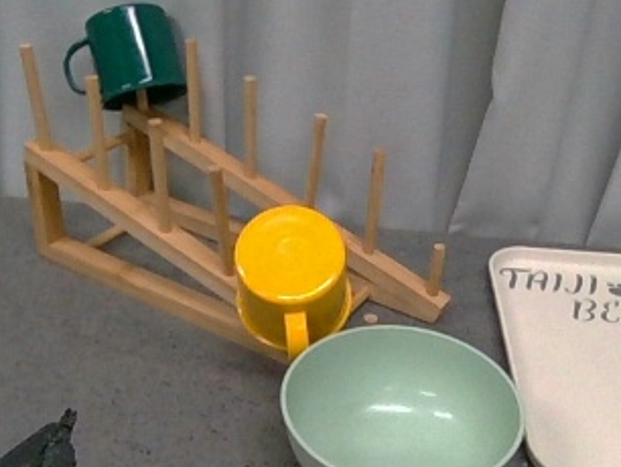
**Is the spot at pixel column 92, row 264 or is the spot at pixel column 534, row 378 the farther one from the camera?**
the spot at pixel column 92, row 264

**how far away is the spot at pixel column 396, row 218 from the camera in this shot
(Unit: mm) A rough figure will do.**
734 millimetres

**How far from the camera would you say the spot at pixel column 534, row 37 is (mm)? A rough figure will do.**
640 millimetres

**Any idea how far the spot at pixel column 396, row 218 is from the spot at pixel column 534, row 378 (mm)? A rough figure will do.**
222 millimetres

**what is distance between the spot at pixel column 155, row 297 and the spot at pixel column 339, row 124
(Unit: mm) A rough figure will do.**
215 millimetres

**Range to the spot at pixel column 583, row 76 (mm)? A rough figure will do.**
668 millimetres

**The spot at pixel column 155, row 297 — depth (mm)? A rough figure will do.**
618 millimetres

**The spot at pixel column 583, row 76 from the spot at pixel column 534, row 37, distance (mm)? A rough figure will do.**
61 millimetres

